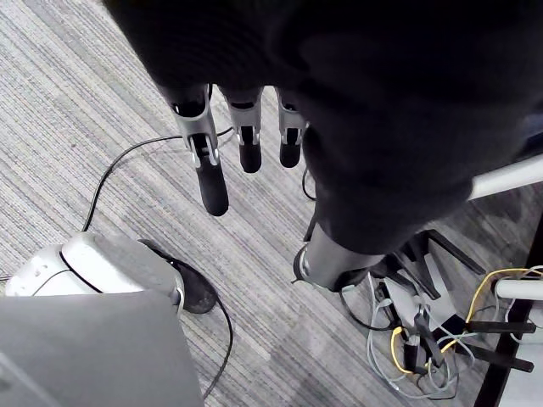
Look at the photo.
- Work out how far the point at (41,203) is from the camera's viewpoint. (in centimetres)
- 46.4 cm
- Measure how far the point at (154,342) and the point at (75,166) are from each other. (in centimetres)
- 49.7 cm
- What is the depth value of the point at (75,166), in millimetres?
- 495 mm
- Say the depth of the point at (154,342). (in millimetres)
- 155 mm
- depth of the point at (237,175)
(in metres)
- 0.603 m
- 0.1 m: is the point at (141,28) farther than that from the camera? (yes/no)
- No
